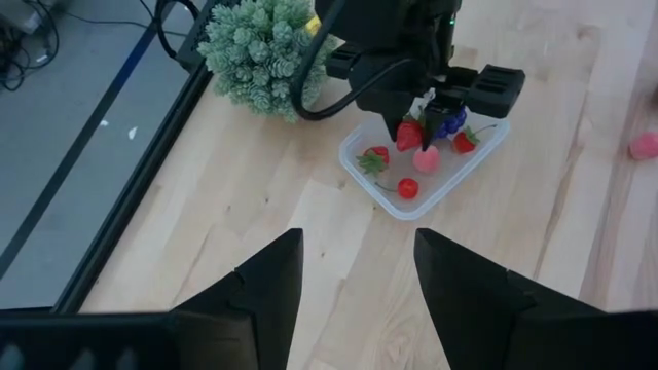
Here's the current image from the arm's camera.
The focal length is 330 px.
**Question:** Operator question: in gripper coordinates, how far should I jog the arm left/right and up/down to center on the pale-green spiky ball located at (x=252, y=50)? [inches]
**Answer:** left: 4, up: 3

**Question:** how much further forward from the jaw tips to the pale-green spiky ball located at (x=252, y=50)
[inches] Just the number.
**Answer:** 11

